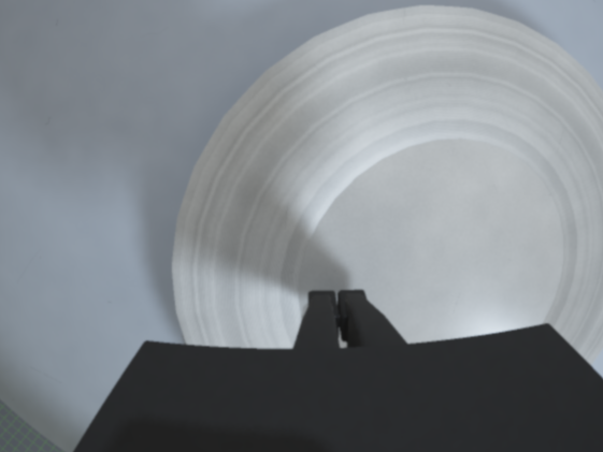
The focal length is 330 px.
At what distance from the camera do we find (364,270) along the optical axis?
136 mm

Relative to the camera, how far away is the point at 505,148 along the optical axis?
0.119 m

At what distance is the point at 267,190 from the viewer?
0.120m

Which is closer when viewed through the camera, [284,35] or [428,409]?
[428,409]

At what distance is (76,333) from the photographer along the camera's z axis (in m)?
0.160

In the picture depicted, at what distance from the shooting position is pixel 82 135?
0.424 ft

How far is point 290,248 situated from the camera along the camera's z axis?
0.434 ft

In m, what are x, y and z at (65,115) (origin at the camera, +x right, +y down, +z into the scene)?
(-0.115, -0.053, 0.127)

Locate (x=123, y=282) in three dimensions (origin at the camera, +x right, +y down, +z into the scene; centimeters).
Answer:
(-8.9, 2.9, 14.8)

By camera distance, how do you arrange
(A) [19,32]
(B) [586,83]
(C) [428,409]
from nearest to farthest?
(C) [428,409] < (B) [586,83] < (A) [19,32]

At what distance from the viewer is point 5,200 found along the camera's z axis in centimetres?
14.0

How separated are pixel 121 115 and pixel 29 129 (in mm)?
64

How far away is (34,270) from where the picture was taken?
151 mm

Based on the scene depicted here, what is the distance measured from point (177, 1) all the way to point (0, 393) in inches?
14.00

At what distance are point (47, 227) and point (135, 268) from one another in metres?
0.060

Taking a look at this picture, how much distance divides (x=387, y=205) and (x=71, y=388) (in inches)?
9.30
